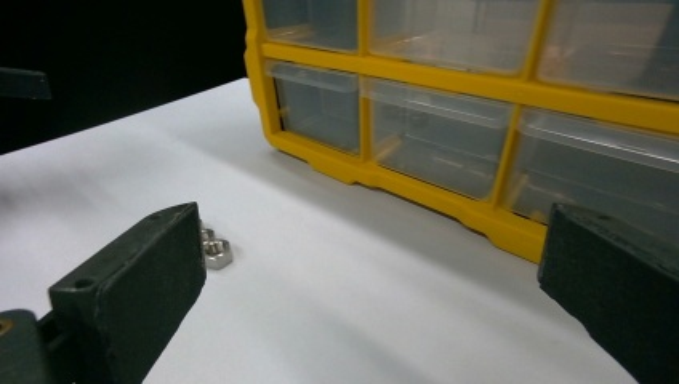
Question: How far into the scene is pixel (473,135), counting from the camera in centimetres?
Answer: 24.8 centimeters

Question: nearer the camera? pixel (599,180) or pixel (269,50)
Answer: pixel (599,180)

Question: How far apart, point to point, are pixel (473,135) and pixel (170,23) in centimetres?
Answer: 137.1 centimeters

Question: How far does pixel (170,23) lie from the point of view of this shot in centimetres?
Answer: 126.7 centimeters

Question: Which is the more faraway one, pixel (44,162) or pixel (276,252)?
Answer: pixel (44,162)

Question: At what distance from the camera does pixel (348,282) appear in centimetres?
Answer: 23.9 centimeters

